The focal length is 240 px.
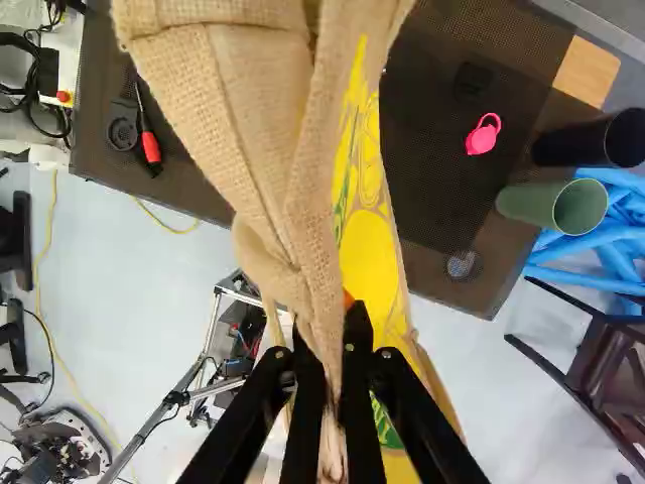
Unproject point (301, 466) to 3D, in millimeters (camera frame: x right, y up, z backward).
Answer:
(-10, -71, -79)

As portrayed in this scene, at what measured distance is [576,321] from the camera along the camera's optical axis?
1225 millimetres

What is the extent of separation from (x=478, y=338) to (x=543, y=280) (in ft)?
1.368

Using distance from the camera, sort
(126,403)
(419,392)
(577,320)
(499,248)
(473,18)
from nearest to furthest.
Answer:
(419,392), (473,18), (499,248), (577,320), (126,403)

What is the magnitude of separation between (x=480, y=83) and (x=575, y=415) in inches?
77.47

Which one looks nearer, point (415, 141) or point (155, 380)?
point (415, 141)

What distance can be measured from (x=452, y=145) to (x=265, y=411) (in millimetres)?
558

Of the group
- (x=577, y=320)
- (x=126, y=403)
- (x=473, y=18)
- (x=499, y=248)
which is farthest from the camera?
(x=126, y=403)

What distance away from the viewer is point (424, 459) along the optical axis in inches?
3.52

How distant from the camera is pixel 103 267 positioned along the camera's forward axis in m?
1.248

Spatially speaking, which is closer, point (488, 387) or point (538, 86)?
point (538, 86)

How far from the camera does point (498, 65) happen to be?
45.1 centimetres

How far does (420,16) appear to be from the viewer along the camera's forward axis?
17.09 inches

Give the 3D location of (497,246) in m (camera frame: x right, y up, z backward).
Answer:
(0.378, 0.013, -0.550)

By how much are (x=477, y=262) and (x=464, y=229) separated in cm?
8.8

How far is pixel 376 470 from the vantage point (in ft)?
0.257

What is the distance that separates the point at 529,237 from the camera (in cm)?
54.1

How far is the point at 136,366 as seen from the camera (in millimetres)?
1397

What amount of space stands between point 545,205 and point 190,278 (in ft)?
4.564

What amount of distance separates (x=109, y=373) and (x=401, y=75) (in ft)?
6.792

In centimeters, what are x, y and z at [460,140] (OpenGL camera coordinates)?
(26.2, 22.9, -49.1)

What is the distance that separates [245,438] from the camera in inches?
3.56

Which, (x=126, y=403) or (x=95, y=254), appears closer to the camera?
(x=95, y=254)
